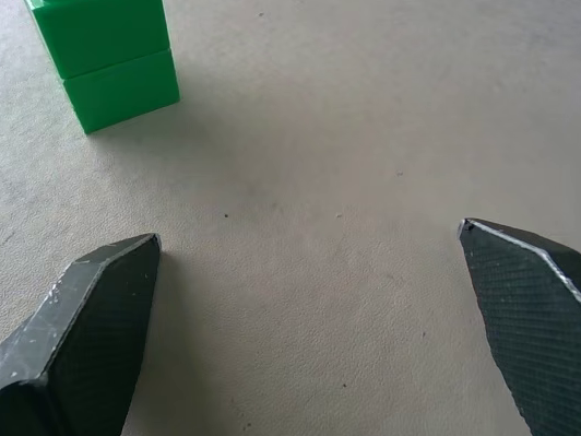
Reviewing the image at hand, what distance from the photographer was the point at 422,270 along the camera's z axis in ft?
0.346

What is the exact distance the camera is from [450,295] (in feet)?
0.334

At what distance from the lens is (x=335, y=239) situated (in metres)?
0.109

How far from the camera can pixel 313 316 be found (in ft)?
0.319

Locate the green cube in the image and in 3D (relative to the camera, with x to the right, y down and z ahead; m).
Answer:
[103,38], at (-0.048, -0.046, 0.109)

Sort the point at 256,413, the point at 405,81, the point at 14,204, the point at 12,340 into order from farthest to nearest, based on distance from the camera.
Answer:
the point at 405,81
the point at 14,204
the point at 256,413
the point at 12,340

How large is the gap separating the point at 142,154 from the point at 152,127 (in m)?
0.012

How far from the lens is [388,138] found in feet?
0.436

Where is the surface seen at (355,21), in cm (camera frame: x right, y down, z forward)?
(2.6, -7.9, 17.5)

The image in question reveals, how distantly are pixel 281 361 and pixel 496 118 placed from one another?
0.352ft

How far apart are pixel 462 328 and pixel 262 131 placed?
7.7 cm

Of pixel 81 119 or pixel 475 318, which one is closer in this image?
pixel 475 318

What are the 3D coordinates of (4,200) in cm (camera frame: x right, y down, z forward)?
(-7.6, -0.5, 11.0)

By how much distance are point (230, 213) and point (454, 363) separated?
0.063 metres

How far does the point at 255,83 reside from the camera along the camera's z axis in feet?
0.477

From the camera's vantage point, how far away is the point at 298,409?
0.279 ft

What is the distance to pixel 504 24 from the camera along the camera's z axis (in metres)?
0.184

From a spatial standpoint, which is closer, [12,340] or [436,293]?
[12,340]
